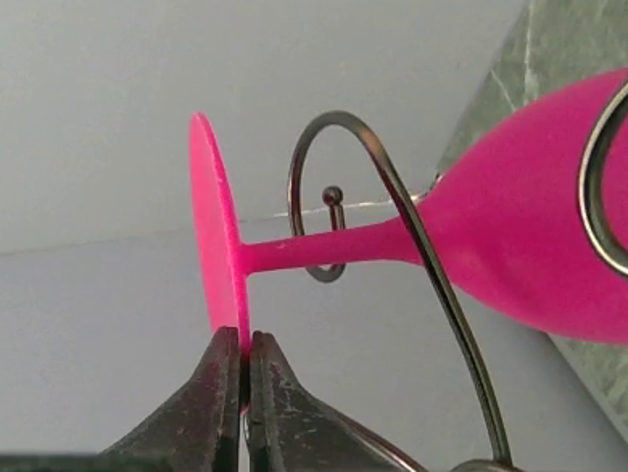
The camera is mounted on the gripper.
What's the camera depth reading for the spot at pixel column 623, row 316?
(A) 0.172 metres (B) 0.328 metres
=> A
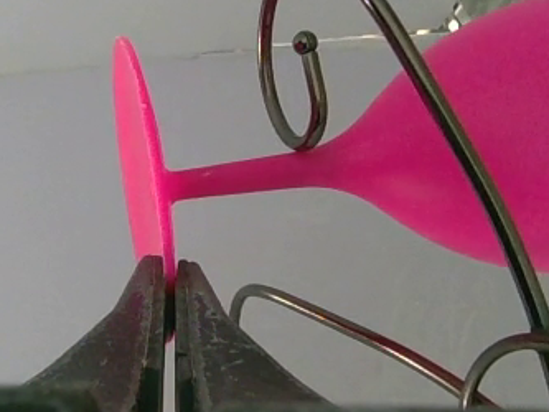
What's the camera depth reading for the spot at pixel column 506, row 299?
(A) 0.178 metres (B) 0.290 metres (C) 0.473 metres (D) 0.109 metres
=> C
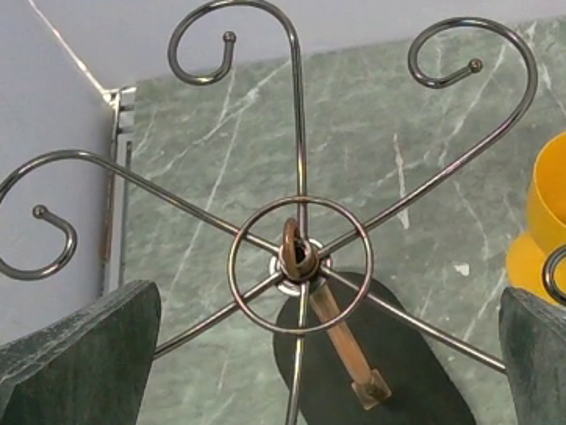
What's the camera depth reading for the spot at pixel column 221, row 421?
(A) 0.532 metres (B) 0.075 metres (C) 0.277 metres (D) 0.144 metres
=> A
